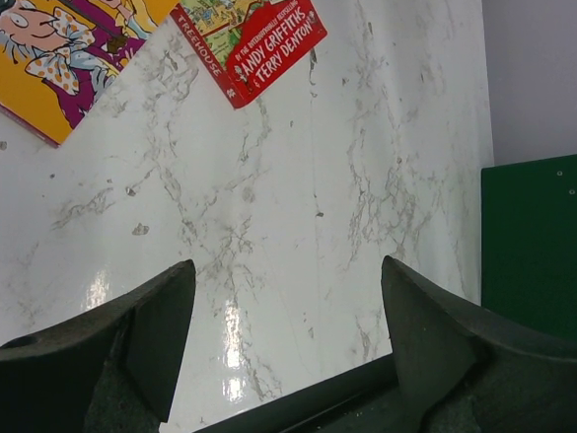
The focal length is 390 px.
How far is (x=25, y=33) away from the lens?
7.79 inches

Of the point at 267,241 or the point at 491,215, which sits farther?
the point at 491,215

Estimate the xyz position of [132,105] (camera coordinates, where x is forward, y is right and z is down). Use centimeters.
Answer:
(25.1, -10.1, -7.2)

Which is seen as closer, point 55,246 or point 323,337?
point 55,246

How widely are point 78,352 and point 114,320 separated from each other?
2.0cm

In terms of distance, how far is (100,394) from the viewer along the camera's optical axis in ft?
0.250

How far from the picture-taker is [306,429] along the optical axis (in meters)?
0.337

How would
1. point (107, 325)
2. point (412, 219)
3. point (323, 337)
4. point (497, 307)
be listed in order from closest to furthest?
point (107, 325) < point (323, 337) < point (412, 219) < point (497, 307)

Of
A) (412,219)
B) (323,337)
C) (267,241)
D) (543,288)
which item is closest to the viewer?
(267,241)

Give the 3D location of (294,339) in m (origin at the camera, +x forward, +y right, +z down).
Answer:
(0.334, 0.005, 0.107)

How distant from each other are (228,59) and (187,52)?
29mm

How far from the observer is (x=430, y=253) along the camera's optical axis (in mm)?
522

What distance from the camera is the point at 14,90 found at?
19.5 cm

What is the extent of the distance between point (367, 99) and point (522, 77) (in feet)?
1.672

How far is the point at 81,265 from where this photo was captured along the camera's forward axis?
0.730 feet

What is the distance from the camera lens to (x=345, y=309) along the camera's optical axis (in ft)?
1.266

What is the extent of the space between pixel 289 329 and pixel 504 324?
0.263 metres

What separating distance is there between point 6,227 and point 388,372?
394 millimetres

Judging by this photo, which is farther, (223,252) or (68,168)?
(223,252)

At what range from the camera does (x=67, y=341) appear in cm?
7.4

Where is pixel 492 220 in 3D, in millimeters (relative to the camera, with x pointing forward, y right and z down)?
(646, 345, 7)

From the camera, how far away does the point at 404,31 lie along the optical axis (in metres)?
0.520
